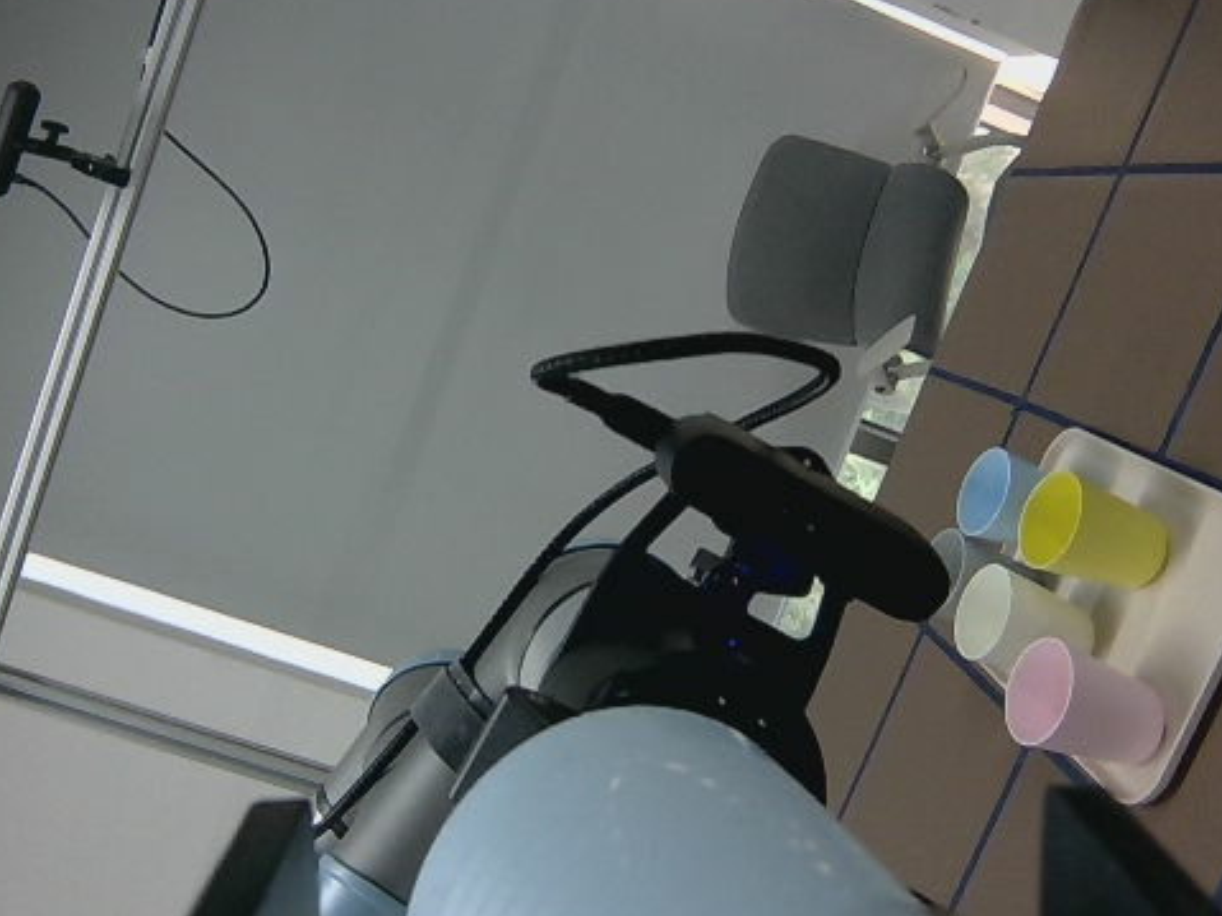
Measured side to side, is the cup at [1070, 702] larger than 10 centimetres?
no

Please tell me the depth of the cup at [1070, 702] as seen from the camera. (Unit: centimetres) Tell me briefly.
Around 78.3 centimetres.

